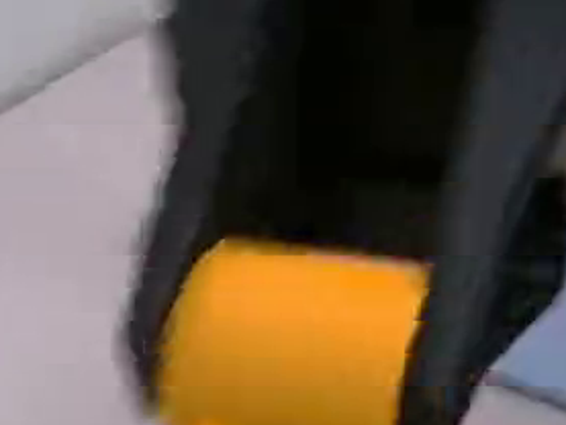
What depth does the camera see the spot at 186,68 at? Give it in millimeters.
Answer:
That's 125 millimeters.
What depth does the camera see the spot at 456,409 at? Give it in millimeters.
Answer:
That's 96 millimeters.
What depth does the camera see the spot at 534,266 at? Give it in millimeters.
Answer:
That's 138 millimeters.
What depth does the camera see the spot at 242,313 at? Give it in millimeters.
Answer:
That's 100 millimeters.
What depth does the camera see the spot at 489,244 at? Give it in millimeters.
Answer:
That's 99 millimeters.
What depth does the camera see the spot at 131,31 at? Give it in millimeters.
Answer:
That's 942 millimeters.
